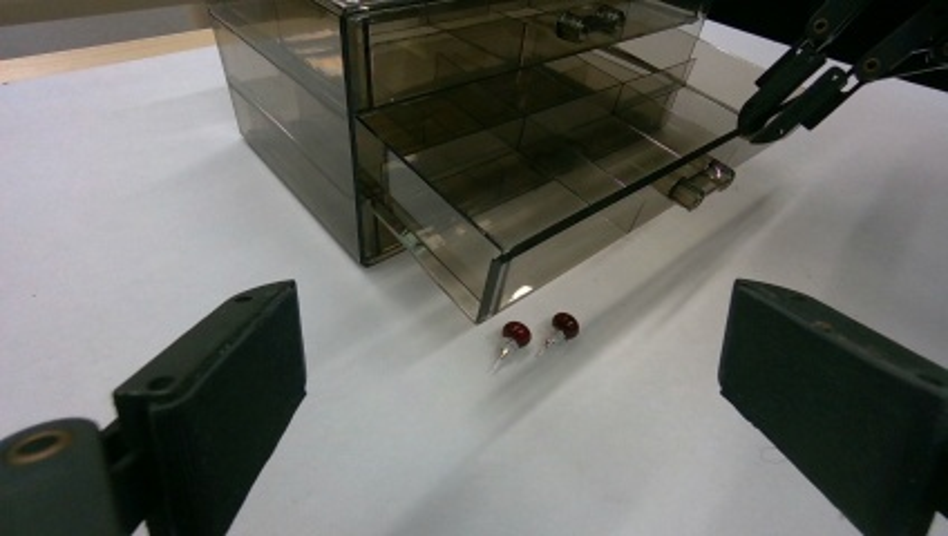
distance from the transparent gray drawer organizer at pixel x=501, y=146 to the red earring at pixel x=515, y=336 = 9.2 cm.
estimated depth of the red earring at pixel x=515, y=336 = 18.3 cm.
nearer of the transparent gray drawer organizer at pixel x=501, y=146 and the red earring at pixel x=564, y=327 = The red earring.
